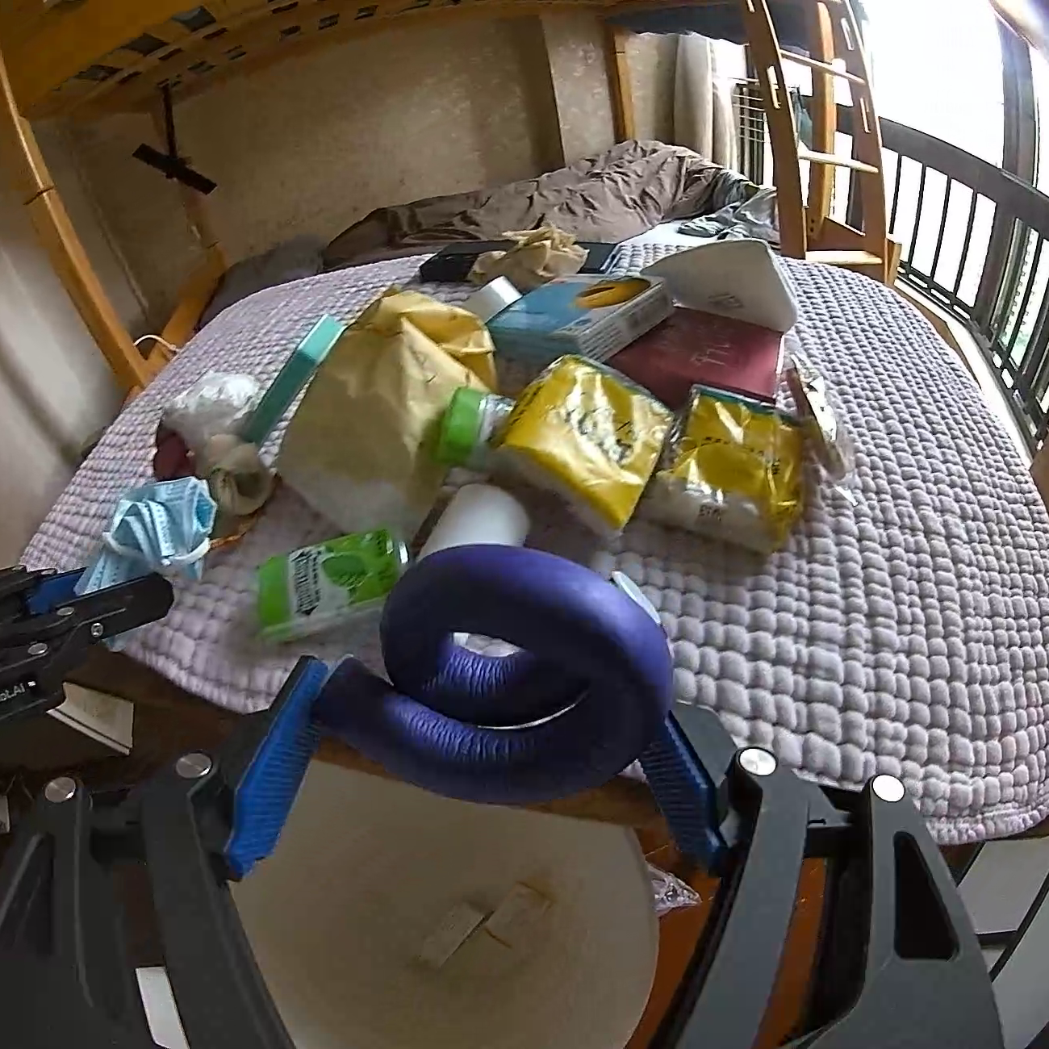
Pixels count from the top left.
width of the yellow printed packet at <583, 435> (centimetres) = 5.9
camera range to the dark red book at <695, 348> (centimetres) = 22.8
